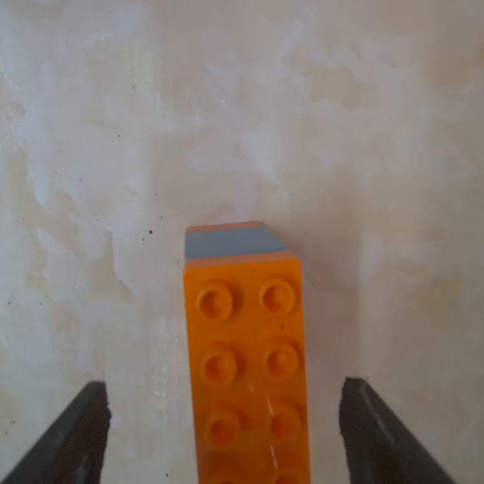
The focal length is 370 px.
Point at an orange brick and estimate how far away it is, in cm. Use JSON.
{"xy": [242, 281], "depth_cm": 9.8}
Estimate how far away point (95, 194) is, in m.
0.150
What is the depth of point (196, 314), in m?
0.097
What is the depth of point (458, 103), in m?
0.164
